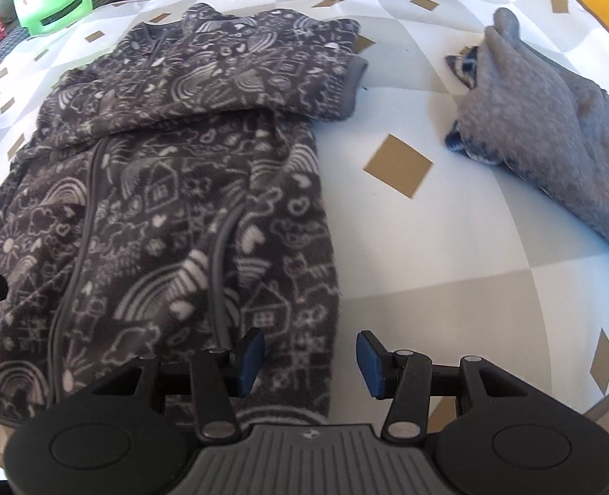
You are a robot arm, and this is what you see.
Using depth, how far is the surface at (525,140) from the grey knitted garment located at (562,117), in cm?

5.7 centimetres.

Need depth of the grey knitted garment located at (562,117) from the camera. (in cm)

17.5 centimetres.

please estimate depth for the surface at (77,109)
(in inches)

10.3 inches.

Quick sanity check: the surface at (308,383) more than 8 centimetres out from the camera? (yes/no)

Yes.

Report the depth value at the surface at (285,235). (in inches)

7.2 inches.

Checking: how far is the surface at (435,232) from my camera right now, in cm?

20.3 centimetres.

